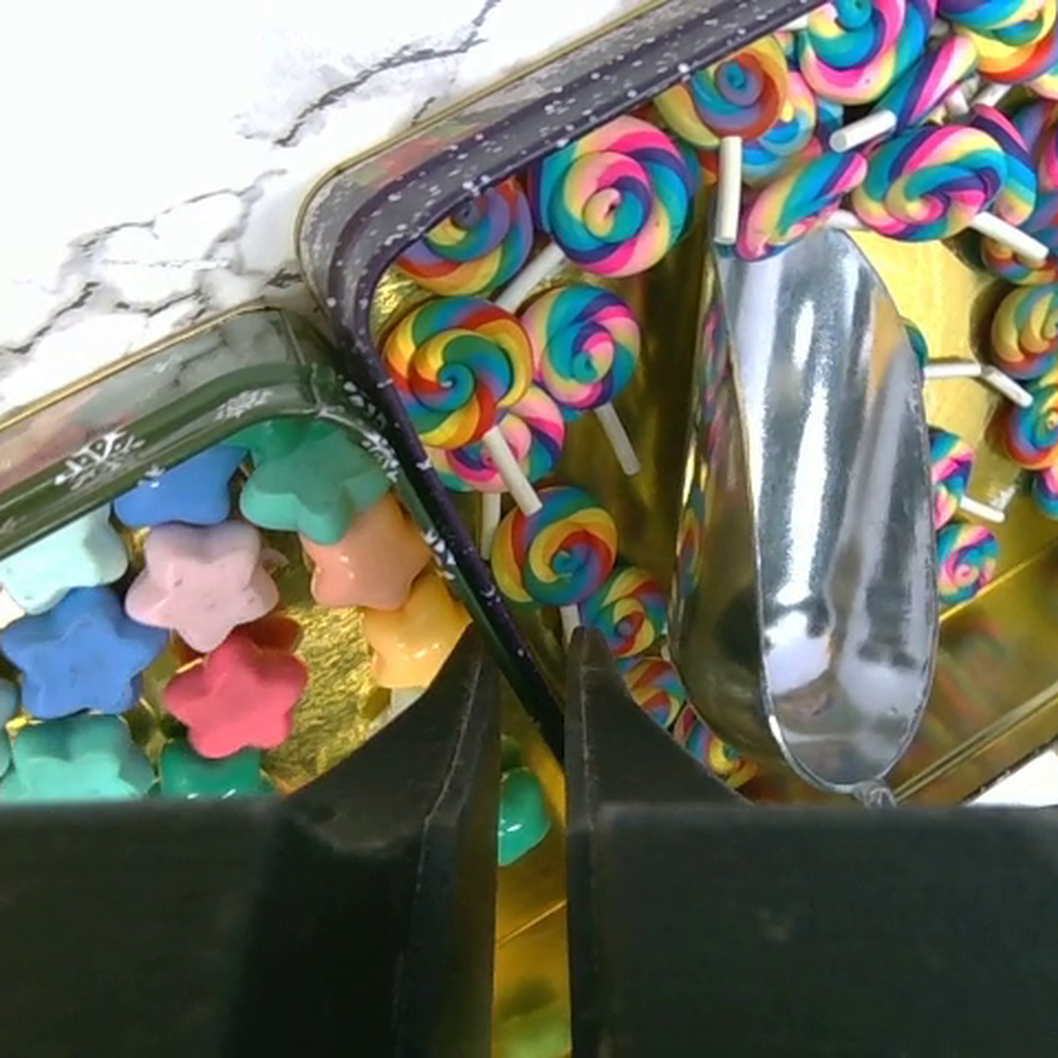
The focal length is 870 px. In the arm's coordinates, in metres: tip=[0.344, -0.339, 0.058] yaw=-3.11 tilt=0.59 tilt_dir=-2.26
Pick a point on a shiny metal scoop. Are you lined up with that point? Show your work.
Shiny metal scoop: pixel (803, 640)
Where the gripper would land: (507, 593)
Error right in the image ≈ 0.041 m
Error up in the image ≈ 0.000 m
Image right, in the arm's axes = (cos(yaw), sin(yaw)) = (cos(-3.11), sin(-3.11)) = (-1.000, -0.032)
Image up, in the arm's axes = (-sin(yaw), cos(yaw)) = (0.032, -1.000)
Move = error right × image right + error up × image up = 0.041 × (-1.000, -0.032) + 0.000 × (0.032, -1.000) = (-0.041, -0.001) m
Target = tip + move = (0.344, -0.339) + (-0.041, -0.001) = (0.303, -0.340) m
Distance to move = √((-0.041)² + (-0.001)²) = 0.041 m
Lined up (within 0.02 m)? 0.041 ≥ 0.02, so no
